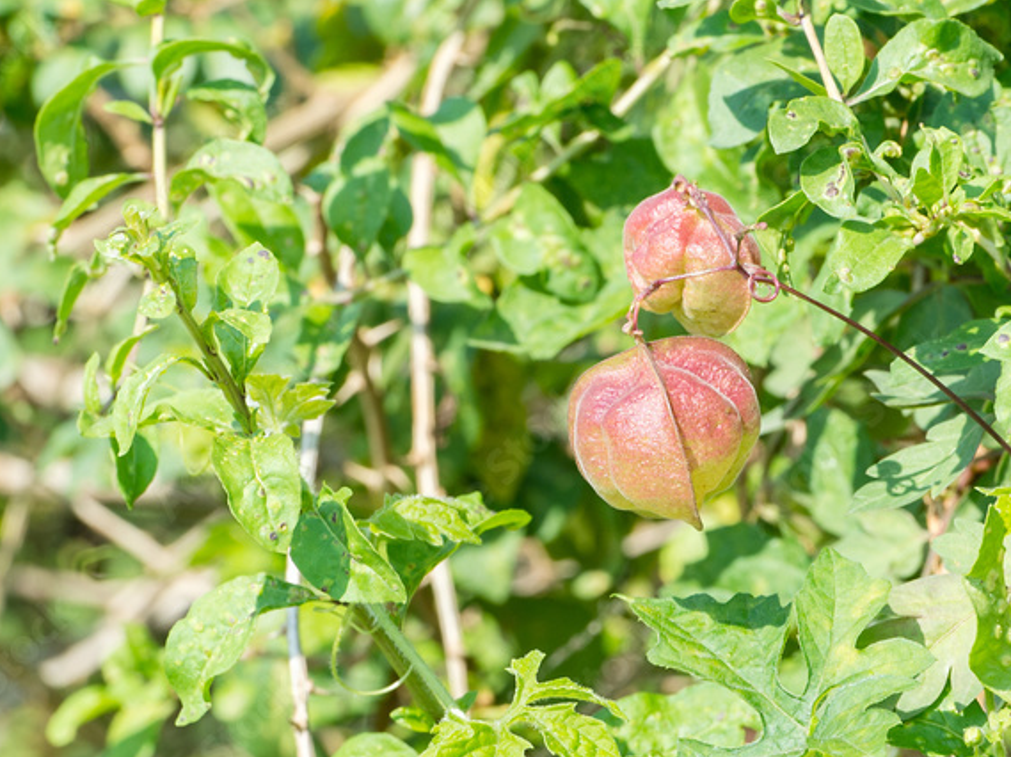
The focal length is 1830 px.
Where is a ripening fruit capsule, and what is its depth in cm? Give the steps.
Position in the image: (665, 425)
Edges: (581, 471), (750, 379)
Apparent size = √((750 − 581)² + (471 − 379)²) = 192 px
True size ≈ 2.9 cm
Distance from the camera = focal length × true size / apparent size = 1830 × 2.9 / 192 = 27.6 cm
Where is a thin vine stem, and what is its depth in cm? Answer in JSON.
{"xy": [923, 374], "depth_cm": 29.0}
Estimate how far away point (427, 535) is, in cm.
28.7
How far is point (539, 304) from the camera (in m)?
0.362
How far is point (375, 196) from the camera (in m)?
0.370
